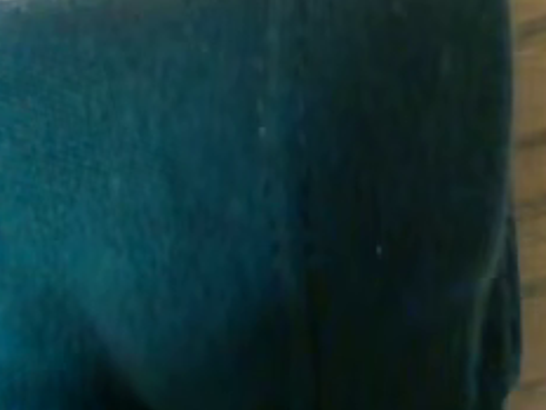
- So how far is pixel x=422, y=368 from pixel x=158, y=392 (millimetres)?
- Approximately 30 mm.
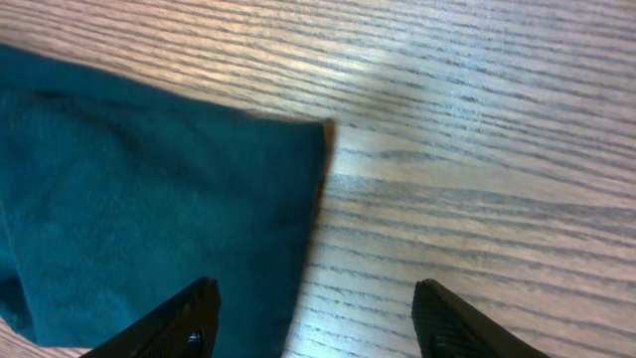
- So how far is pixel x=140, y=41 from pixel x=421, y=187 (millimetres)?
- Approximately 149 mm.
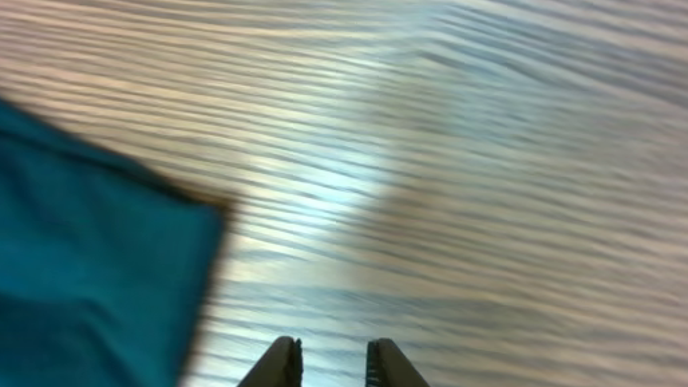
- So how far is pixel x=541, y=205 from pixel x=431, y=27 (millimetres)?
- Approximately 74 mm.
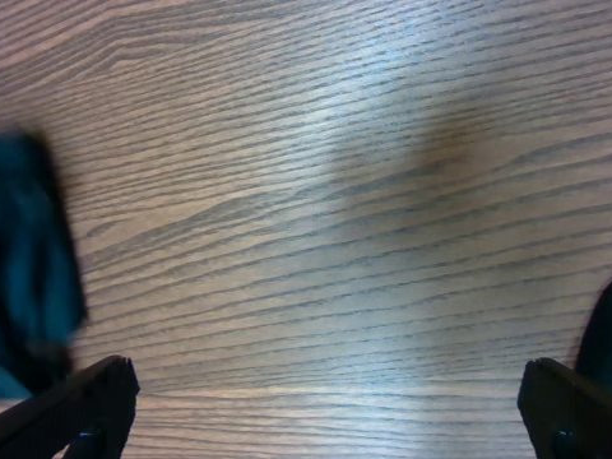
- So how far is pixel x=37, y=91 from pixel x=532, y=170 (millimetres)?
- Approximately 263 mm.
